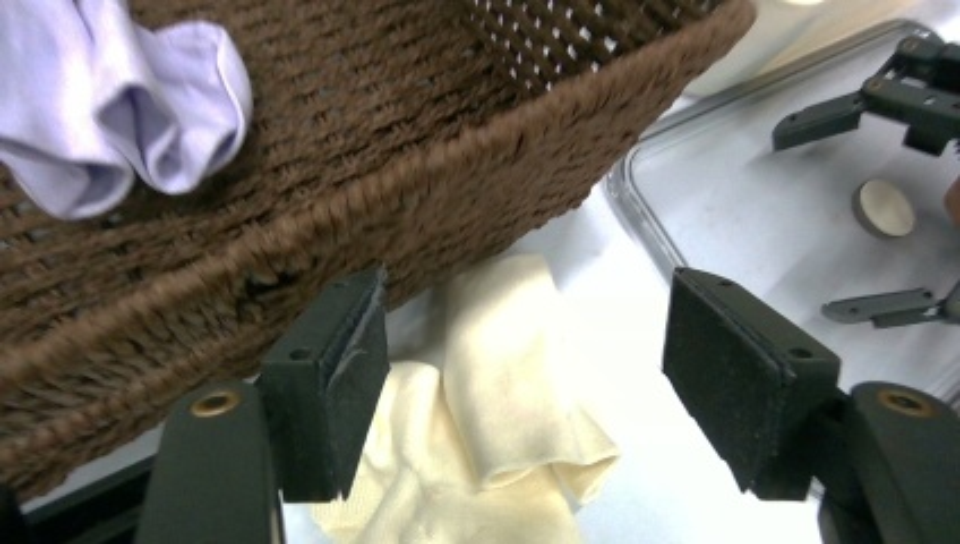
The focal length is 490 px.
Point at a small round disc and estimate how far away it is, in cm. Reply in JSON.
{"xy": [884, 205], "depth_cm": 27.7}
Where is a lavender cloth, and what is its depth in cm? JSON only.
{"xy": [139, 103], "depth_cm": 16.8}
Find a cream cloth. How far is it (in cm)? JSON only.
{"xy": [499, 386], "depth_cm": 18.3}
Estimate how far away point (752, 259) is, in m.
0.25
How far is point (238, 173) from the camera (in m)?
0.21
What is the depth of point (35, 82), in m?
0.16
